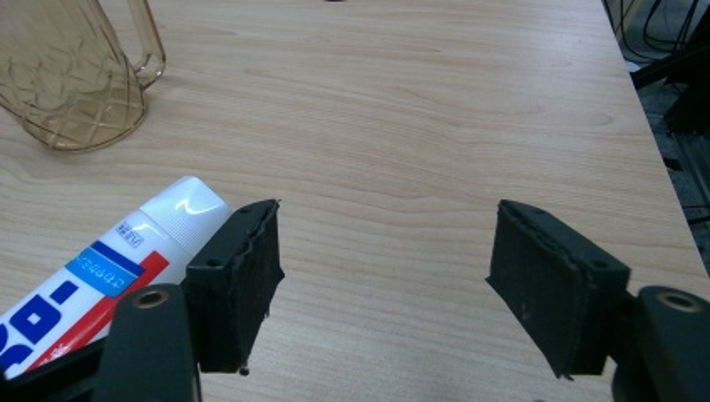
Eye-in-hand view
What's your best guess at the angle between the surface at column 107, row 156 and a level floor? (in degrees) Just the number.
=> 0
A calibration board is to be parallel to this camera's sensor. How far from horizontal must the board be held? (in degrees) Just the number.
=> 39
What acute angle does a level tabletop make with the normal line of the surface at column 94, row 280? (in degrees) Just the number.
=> 78
